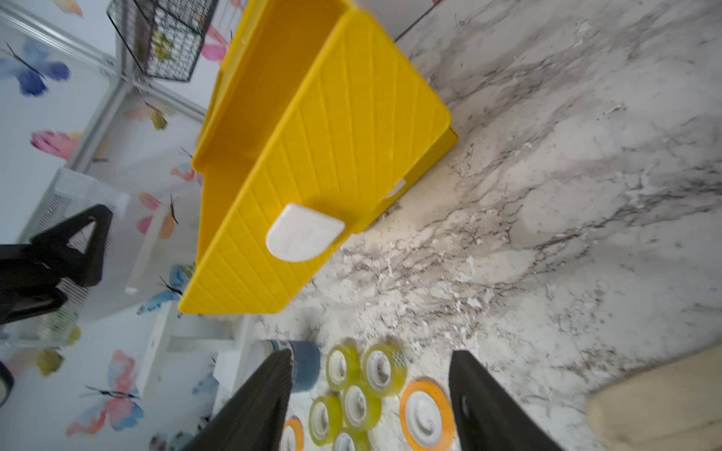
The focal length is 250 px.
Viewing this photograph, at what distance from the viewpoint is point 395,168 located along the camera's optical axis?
0.134m

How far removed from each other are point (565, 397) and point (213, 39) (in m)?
0.763

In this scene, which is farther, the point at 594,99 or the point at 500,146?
the point at 500,146

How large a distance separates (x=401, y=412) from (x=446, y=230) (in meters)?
0.177

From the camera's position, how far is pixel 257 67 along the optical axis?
0.200 metres

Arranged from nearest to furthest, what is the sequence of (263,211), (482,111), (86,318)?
(263,211) → (482,111) → (86,318)

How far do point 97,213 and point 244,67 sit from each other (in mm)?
205

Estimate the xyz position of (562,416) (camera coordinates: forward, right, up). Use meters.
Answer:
(0.171, 0.136, -0.122)

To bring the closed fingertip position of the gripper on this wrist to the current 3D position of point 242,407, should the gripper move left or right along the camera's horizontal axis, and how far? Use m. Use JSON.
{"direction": "left", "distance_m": 0.032}

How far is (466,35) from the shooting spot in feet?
1.121

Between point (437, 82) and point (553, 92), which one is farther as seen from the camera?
point (437, 82)

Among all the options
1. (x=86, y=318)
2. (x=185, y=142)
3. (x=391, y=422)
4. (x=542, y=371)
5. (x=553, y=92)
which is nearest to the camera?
(x=542, y=371)

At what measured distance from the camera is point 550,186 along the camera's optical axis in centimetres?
21.6

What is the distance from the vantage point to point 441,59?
0.364 metres

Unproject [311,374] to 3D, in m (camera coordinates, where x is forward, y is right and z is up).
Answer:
(0.353, -0.071, -0.196)

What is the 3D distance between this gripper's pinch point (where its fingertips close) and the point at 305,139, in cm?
8.7

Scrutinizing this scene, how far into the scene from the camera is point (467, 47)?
1.094ft

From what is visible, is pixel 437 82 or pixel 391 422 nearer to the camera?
pixel 391 422

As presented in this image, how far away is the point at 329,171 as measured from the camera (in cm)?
12.2

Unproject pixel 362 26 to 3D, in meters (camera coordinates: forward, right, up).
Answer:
(0.084, 0.000, 0.061)

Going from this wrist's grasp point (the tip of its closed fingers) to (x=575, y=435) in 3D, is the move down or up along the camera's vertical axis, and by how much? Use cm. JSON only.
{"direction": "down", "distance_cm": 7.9}

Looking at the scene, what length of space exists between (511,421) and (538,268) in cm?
17.8

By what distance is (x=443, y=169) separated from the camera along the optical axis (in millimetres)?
304

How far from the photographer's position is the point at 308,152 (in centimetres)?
11.0

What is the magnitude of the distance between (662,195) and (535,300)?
10.2cm

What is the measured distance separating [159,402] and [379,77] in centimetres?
81.2

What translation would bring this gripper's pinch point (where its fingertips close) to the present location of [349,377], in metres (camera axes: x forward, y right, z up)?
(0.206, -0.017, -0.120)
